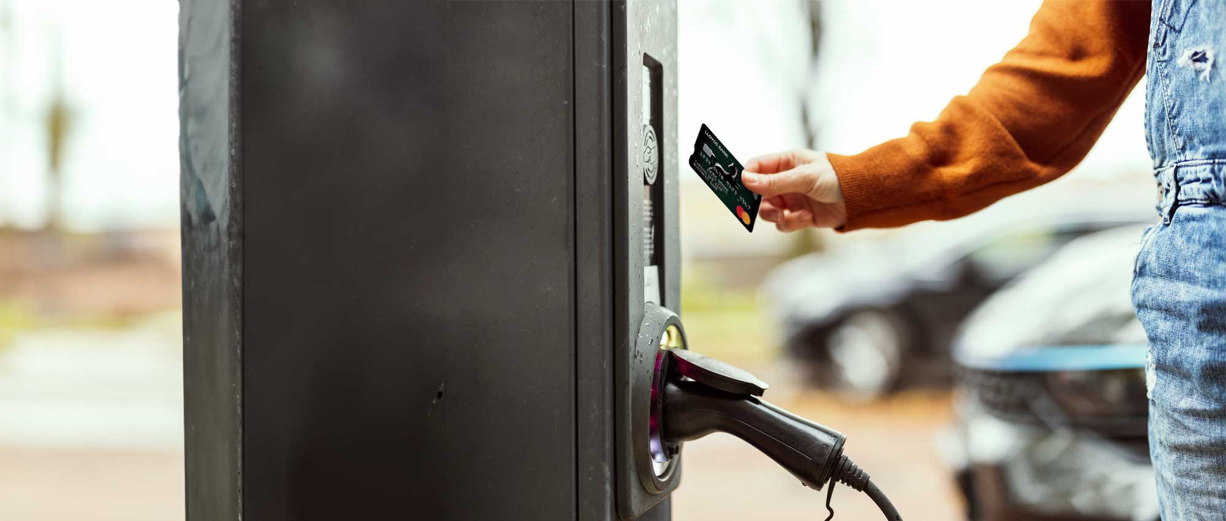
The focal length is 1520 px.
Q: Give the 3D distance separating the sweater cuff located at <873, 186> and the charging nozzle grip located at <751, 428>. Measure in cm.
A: 23.4 cm.
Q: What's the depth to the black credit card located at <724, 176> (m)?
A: 1.204 m.
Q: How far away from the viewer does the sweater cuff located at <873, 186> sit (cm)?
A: 123.3 cm.
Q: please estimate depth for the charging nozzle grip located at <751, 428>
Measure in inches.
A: 44.9 in.
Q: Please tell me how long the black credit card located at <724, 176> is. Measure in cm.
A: 8.9 cm.
